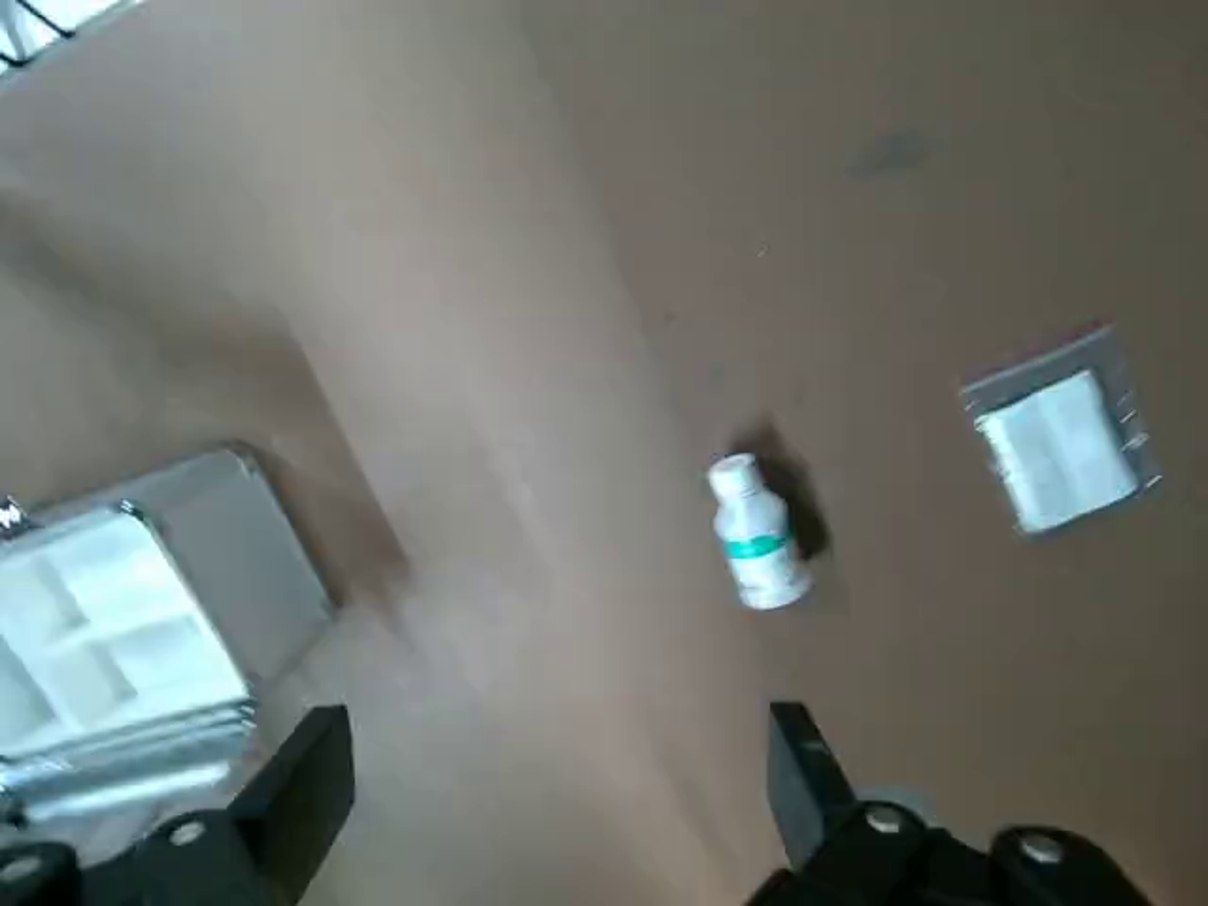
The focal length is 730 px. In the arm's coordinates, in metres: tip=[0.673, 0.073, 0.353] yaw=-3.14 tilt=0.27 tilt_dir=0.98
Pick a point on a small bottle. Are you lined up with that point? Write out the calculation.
Small bottle: pixel (769, 570)
Where the gripper would land: (675, 364)
Gap right in the image ≈ 0.067 m
Gap up in the image ≈ -0.125 m
Image right, in the arm's axes = (cos(yaw), sin(yaw)) = (cos(-3.14), sin(-3.14)) = (-1.000, -0.002)
Image up, in the arm's axes = (-sin(yaw), cos(yaw)) = (0.002, -1.000)
Move = gap right × image right + gap up × image up = 0.067 × (-1.000, -0.002) + (-0.125) × (0.002, -1.000) = (-0.067, 0.125) m
Goal = tip + move = (0.673, 0.073) + (-0.067, 0.125) = (0.606, 0.198) m
Distance to move = √((-0.067)² + 0.125²) = 0.142 m
Lined up (within 0.02 m)? 0.142 ≥ 0.02, so no
